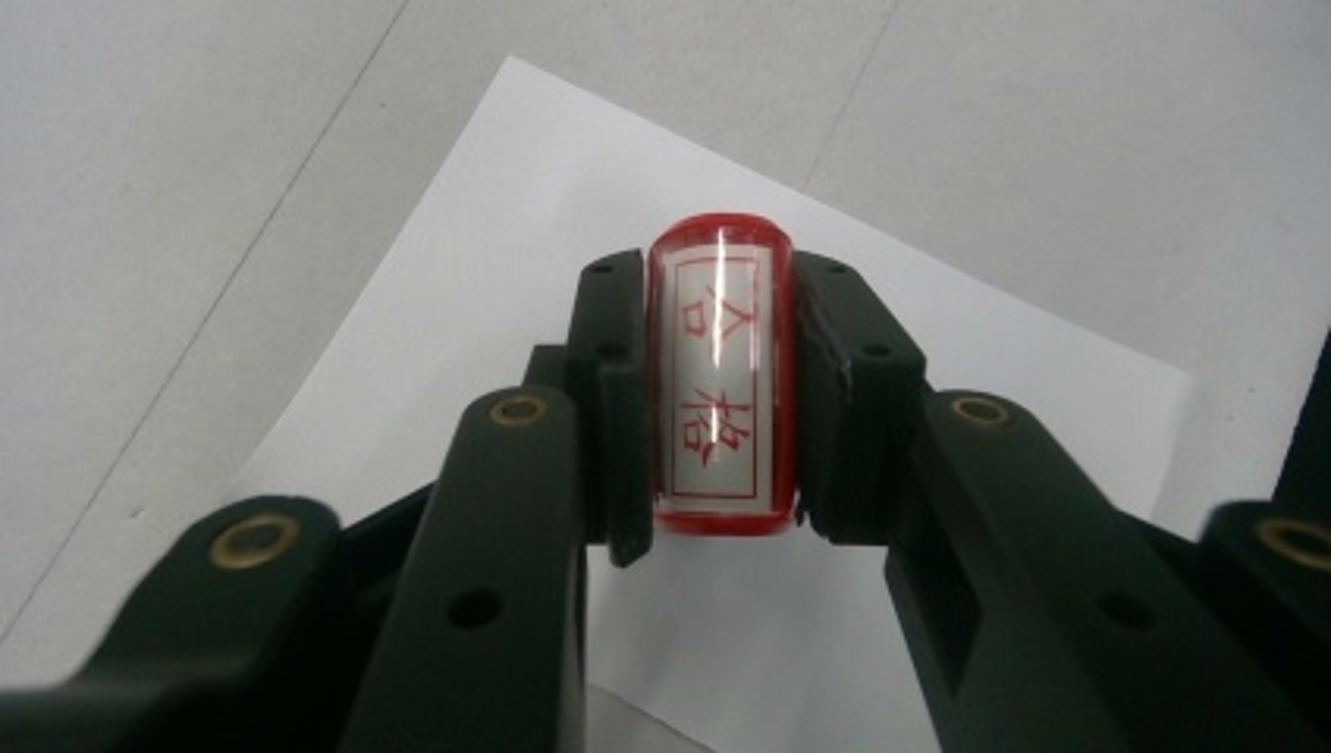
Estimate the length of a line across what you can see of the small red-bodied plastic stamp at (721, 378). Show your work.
Real size: about 4.8 cm
Edges: (718, 214), (724, 534)
Apparent size = sqrt((724 - 718)^2 + (534 - 214)^2) = 320 px
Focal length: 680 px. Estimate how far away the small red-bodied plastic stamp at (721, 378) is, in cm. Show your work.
Distance = focal length * real size / apparent size = 680 * 4.8 / 320 = 10.2 cm
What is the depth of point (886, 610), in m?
0.126
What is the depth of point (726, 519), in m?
0.099
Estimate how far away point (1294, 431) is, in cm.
13.5
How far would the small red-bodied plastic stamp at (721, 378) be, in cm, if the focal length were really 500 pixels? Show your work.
Distance = focal length * real size / apparent size = 500 * 4.8 / 320 = 7.5 cm
